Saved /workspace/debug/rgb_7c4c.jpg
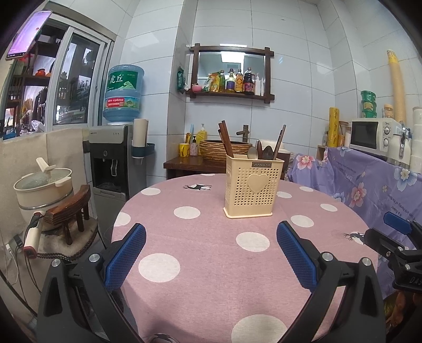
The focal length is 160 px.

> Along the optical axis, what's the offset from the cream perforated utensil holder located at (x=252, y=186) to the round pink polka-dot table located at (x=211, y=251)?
-10 cm
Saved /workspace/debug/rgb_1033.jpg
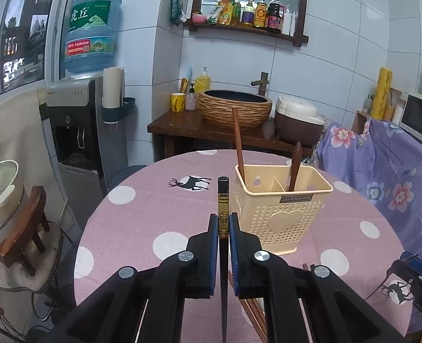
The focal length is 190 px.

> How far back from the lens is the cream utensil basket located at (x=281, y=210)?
25 cm
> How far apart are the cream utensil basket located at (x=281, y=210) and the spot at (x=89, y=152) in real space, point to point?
84 cm
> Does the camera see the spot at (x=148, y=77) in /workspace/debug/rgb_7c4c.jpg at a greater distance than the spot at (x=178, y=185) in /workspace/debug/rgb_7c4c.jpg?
yep
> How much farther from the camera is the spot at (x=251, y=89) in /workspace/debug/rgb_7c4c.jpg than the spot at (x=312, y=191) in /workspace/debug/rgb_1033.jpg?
91 cm
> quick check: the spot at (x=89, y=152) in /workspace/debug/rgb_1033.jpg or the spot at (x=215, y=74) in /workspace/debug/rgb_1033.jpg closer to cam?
the spot at (x=89, y=152) in /workspace/debug/rgb_1033.jpg
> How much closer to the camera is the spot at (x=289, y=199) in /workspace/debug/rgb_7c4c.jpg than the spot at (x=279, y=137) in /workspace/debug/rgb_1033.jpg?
31 cm
